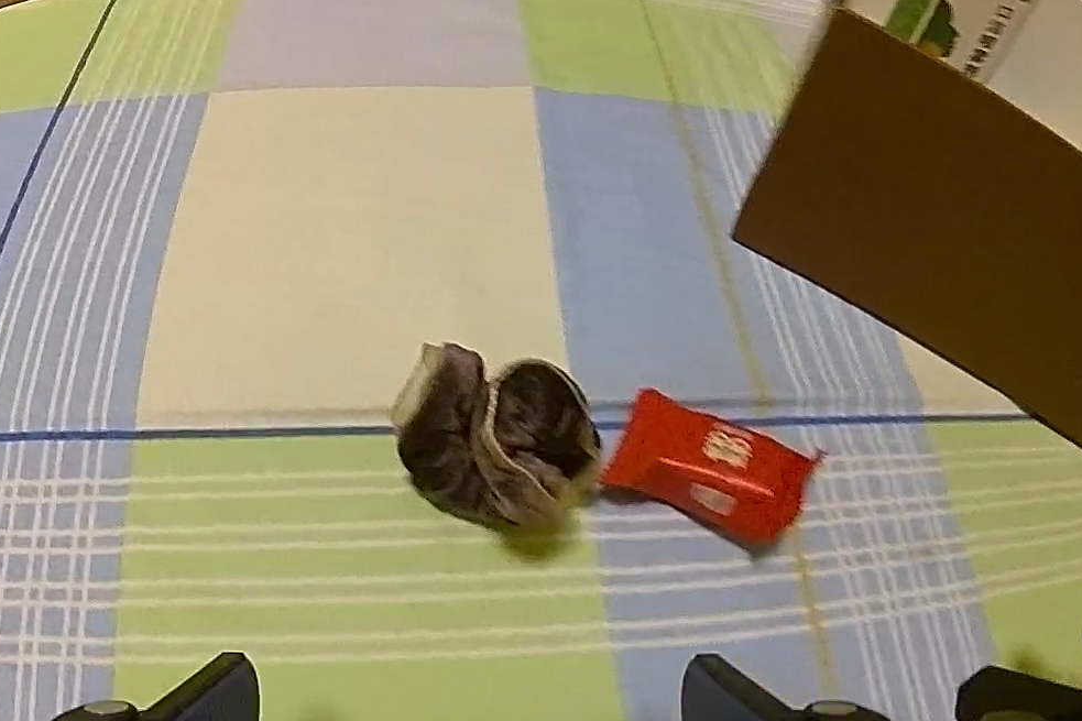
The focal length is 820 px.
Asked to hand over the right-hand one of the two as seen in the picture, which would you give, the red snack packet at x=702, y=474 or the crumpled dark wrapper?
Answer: The red snack packet
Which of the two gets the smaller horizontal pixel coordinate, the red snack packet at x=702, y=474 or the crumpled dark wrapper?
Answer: The crumpled dark wrapper
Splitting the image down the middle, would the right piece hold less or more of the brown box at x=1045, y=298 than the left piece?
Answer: More
